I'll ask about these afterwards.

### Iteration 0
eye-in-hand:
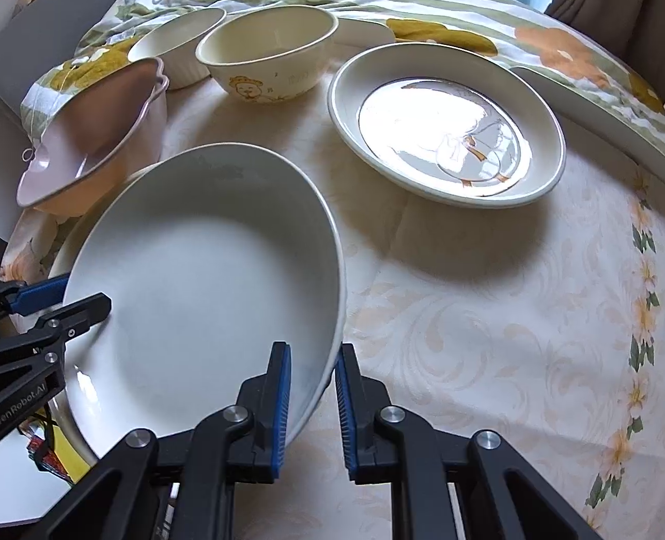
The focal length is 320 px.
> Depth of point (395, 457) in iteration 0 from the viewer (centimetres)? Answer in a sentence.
Relative to the camera, point (395, 457) in iteration 0 sits at a depth of 6.6 centimetres.
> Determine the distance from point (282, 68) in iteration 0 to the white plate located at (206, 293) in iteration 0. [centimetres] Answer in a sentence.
Measured point to point, point (282, 68) in iteration 0 and the white plate located at (206, 293) in iteration 0 are 15.9 centimetres apart.

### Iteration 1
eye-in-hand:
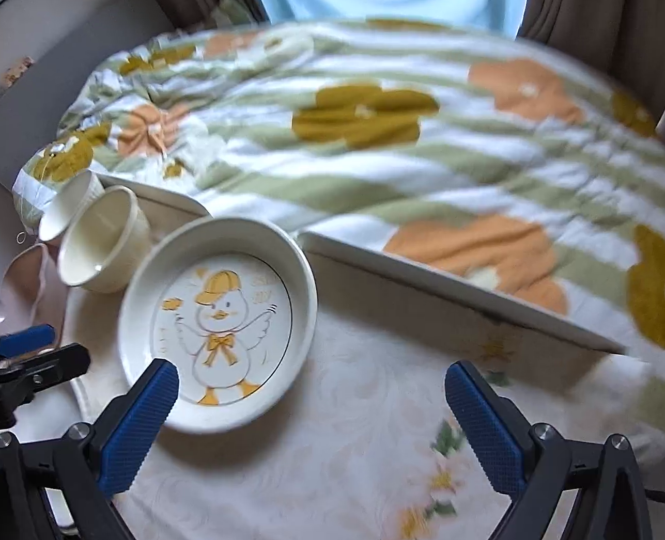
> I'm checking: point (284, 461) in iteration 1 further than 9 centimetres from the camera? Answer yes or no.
Yes.
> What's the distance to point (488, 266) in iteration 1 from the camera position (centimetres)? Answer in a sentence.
Measured from the camera, point (488, 266) in iteration 1 is 39.6 centimetres away.
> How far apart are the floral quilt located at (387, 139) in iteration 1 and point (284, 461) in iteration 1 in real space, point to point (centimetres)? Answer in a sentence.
From the floral quilt located at (387, 139) in iteration 1 to point (284, 461) in iteration 1 it is 51.1 centimetres.
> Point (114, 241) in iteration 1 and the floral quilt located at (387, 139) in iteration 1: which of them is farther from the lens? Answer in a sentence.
Of point (114, 241) in iteration 1 and the floral quilt located at (387, 139) in iteration 1, the one farther from the camera is the floral quilt located at (387, 139) in iteration 1.
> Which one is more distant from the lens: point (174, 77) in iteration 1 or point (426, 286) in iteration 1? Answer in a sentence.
Of point (174, 77) in iteration 1 and point (426, 286) in iteration 1, the one farther from the camera is point (174, 77) in iteration 1.
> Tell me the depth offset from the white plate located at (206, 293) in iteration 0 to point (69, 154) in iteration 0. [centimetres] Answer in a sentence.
The range offset of point (69, 154) in iteration 0 beyond the white plate located at (206, 293) in iteration 0 is 5.5 centimetres.
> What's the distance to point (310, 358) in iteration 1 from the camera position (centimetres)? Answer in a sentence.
The distance between the lens and point (310, 358) in iteration 1 is 21.0 centimetres.
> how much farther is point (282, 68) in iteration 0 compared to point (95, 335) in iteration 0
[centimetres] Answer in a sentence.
Relative to point (95, 335) in iteration 0, point (282, 68) in iteration 0 is further back by 4.2 centimetres.
